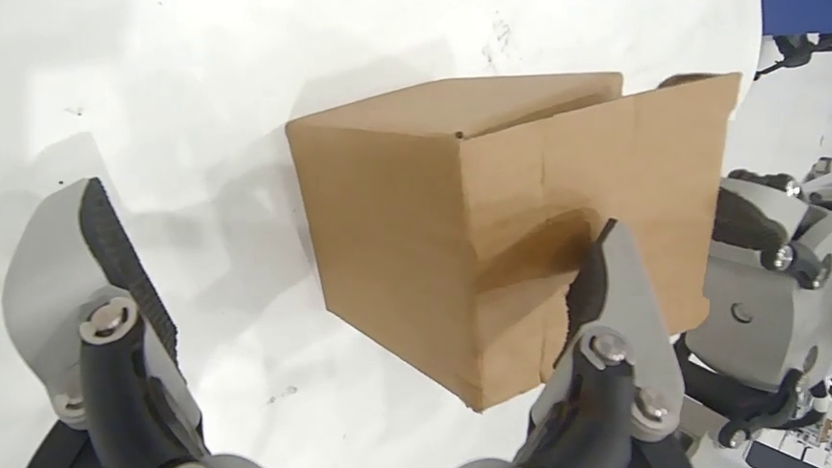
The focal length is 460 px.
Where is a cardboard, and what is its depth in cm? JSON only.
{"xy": [456, 204], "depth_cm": 10.5}
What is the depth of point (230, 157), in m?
0.15
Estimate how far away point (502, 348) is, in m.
0.12
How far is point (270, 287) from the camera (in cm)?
17.3
